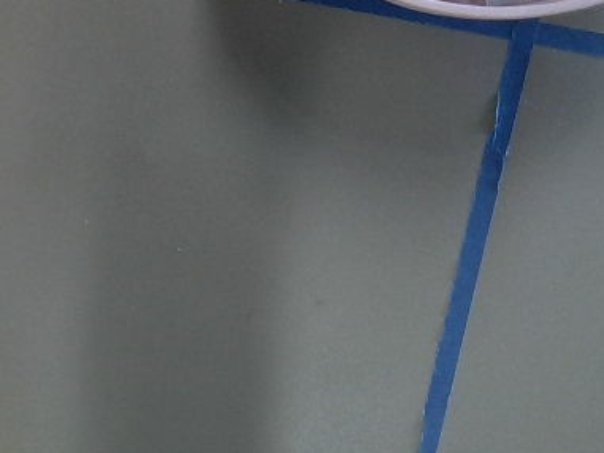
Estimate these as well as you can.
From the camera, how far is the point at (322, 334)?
I'd say 13.5 inches.
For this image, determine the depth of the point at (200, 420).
13.8 inches.
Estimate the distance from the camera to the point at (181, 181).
Maybe 13.4 inches.
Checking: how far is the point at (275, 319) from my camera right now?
About 13.5 inches from the camera.
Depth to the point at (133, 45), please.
It's about 13.2 inches away.
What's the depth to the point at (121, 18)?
About 13.1 inches.
